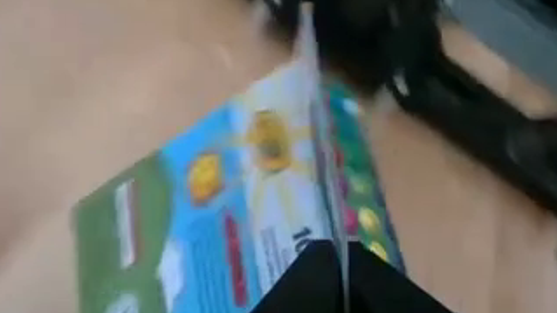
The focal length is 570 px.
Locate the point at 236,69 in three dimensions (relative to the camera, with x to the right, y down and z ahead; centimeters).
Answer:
(-2.7, -5.6, 36.7)

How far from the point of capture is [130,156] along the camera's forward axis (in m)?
0.29

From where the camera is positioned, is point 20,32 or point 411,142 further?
point 411,142

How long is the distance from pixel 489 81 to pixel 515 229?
0.16 meters

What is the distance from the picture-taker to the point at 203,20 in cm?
38.1

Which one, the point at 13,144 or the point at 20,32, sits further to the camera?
the point at 20,32

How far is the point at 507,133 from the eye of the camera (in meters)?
0.42

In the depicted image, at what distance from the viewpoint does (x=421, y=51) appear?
0.42 metres

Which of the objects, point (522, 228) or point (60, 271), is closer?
point (60, 271)

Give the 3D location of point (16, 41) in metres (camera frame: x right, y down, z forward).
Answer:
(-0.137, -0.060, 0.295)

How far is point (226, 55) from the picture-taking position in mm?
371

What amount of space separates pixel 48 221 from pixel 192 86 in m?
0.13

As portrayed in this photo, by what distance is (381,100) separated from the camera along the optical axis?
41.8 centimetres

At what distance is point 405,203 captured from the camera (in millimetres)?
367

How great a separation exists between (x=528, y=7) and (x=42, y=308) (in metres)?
0.68

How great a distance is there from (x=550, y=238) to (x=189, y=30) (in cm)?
30.6

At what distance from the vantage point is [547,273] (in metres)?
0.40

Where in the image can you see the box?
[316,224]
